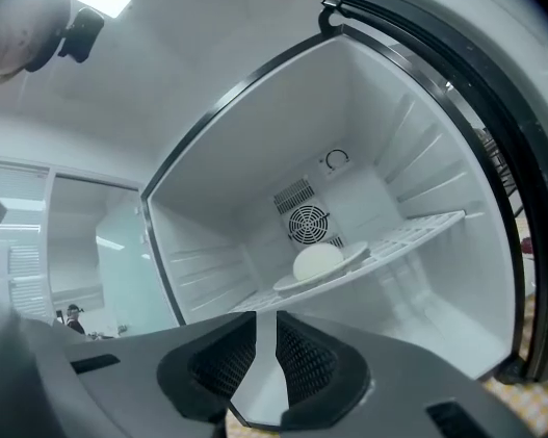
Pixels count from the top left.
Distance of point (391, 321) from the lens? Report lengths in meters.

Approximately 0.231 m.

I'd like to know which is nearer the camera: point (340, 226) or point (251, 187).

Point (340, 226), it seems.

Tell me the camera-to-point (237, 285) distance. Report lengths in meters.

Estimated at 0.304 m.

